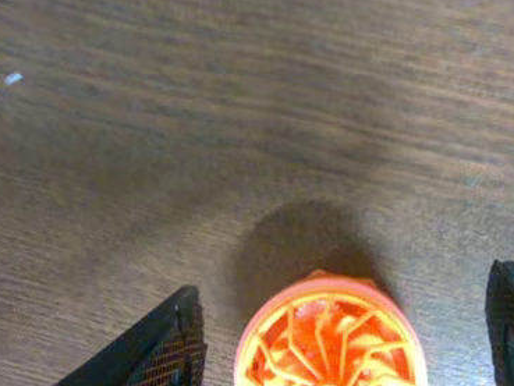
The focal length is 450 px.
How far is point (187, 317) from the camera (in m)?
0.084
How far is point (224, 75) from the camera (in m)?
0.150
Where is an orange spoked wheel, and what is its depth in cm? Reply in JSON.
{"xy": [330, 346], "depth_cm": 11.9}
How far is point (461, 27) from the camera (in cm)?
14.9
